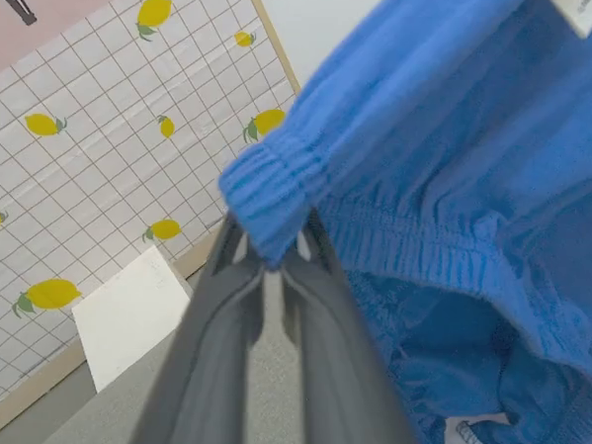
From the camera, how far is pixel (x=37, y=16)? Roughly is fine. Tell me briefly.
The range from the camera to pixel (x=37, y=16) is 0.71 metres.

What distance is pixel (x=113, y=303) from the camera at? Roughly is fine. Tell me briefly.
The z-distance from the camera to pixel (x=113, y=303) is 0.98 metres.

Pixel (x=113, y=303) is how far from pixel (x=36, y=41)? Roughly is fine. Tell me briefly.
The distance from pixel (x=36, y=41) to pixel (x=113, y=303) is 0.53 metres.

